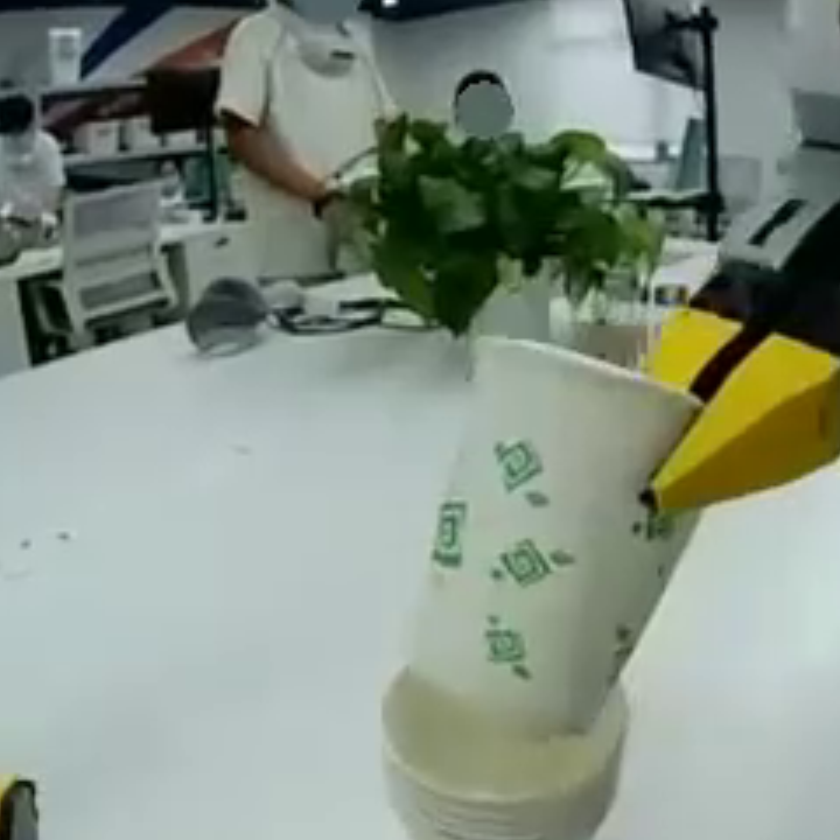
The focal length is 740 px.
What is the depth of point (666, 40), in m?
1.993
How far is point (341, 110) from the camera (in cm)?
165.2
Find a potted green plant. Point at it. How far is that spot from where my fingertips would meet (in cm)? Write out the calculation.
Where the fingertips would meet: at (440, 721), depth ≈ 12.4 cm
Potted green plant: at (463, 218), depth ≈ 76.9 cm
Forward = object depth - fingertip depth = 76.9 - 12.4 = 64.5 cm
Right of the fingertips ≈ 1.1 cm
Down from the fingertips ≈ -28.2 cm
Straight-line distance = √(forward² + right² + down²) = √(64.5² + 1.1² + (-28.2)²) = 70.4 cm
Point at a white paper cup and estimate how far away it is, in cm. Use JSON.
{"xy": [502, 806], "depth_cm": 17.8}
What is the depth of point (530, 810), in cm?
17.9
